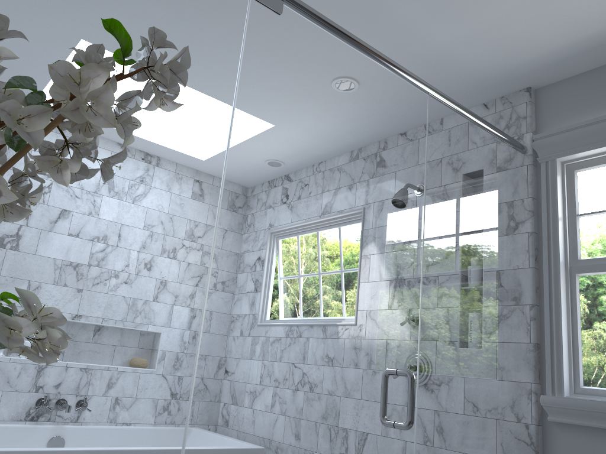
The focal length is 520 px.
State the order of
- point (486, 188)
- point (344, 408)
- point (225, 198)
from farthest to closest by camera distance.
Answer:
1. point (225, 198)
2. point (486, 188)
3. point (344, 408)

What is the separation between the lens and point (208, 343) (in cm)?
531

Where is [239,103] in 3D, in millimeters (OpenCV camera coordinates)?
(-689, -1356, 5740)

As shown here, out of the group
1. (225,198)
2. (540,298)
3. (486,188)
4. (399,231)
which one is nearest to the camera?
(540,298)

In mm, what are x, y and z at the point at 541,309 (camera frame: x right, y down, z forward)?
(1024, 354, 2251)

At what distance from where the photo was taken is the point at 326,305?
5.28 metres

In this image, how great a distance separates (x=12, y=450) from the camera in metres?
3.62

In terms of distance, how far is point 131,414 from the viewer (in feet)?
15.3

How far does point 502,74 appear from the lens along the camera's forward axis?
244cm

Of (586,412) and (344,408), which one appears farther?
(344,408)

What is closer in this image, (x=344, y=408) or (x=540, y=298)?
(x=540, y=298)

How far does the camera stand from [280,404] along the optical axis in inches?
182

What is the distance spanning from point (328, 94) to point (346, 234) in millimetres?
1569

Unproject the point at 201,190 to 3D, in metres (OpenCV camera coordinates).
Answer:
(-1.20, -0.44, 6.20)

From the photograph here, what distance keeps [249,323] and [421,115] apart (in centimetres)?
308

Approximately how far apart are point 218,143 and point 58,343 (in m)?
5.66

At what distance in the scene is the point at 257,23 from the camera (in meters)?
5.51

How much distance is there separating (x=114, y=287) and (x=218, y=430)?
1.73 metres

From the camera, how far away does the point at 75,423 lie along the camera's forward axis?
4453 mm

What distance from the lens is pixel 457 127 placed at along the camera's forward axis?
20.2 ft

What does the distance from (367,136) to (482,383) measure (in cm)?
298

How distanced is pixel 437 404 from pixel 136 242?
3.38m

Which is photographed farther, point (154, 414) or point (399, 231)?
point (399, 231)
